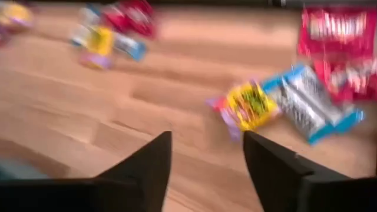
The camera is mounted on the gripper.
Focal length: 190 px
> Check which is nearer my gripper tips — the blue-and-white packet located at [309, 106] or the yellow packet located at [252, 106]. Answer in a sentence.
Measured against the blue-and-white packet located at [309, 106] and the yellow packet located at [252, 106], the gripper tips sit closer to the yellow packet.
